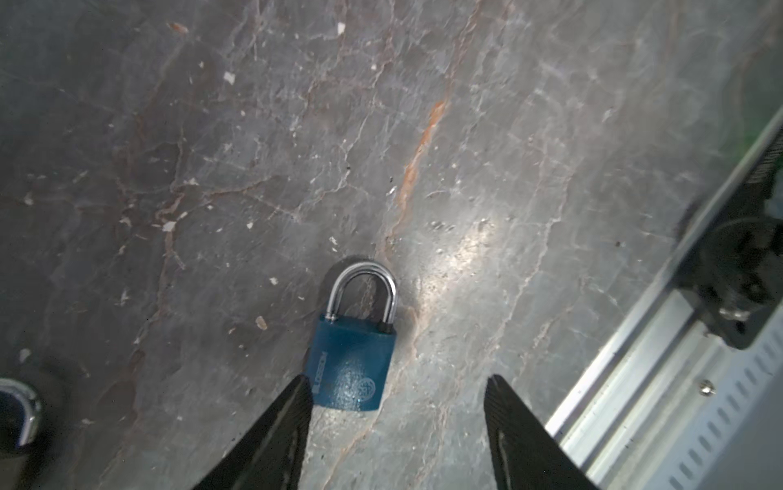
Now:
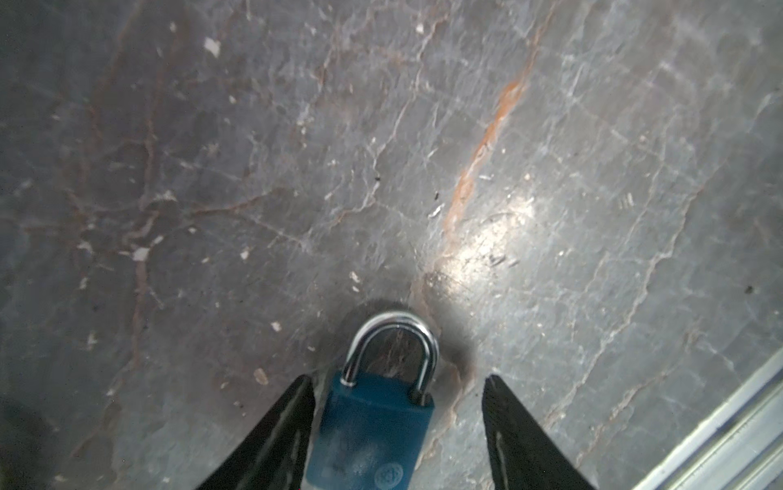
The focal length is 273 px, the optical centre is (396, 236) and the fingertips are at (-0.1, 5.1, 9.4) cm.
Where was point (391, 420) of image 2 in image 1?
[365, 343]
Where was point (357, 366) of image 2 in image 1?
[338, 304]
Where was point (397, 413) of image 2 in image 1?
[369, 337]
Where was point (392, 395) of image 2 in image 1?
[365, 326]
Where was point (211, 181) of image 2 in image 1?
[226, 170]
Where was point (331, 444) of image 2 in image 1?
[319, 365]
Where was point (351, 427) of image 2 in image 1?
[334, 350]
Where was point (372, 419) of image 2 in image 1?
[350, 343]
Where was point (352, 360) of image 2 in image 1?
[334, 299]
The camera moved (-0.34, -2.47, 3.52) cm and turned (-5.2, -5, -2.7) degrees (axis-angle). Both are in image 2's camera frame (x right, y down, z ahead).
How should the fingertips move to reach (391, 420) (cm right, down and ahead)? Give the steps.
In image 1: (365, 343)
Lens distortion: small
Corrected for the turn = (365, 343) rotated by (5.2, 5, 2.7) degrees = (385, 314)
Parallax in y = 314 - 420 = -106 px
Pixels from centre = 314 - 236 = 78 px
Depth = (focal length * move down - pixels from centre * move ahead) / parallax = (273 * (-2.47) - 78 * 3.52) / (-106) = (-674.31 - 274.56) / (-106) = -948.87 / (-106) = 9.0 cm
Right of the camera ≈ -0.2 cm
Down from the camera ≈ 5.6 cm
Offset = (right, down, depth) - fingertips = (-0.2, 5.6, 9.0) - (-0.1, 5.1, 9.4) = (-0.1, 0.5, -0.4) cm
Between the fingers? yes
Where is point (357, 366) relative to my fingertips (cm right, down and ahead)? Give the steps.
In image 1: (338, 304)
Lens distortion: small
Corrected for the turn = (338, 304) rotated by (5.2, 5, 2.7) degrees = (361, 275)
Parallax in y = 275 - 366 = -91 px
Pixels from centre = 275 - 236 = 39 px
Depth = (focal length * move down - pixels from centre * move ahead) / parallax = (273 * (-2.47) - 39 * 3.52) / (-91) = (-674.31 - 137.28) / (-91) = -811.59 / (-91) = 8.9 cm
Right of the camera ≈ -1.3 cm
Down from the camera ≈ 3.9 cm
Offset = (right, down, depth) - fingertips = (-1.3, 3.9, 8.9) - (-0.1, 5.1, 9.4) = (-1.2, -1.2, -0.5) cm
Between the fingers? maybe
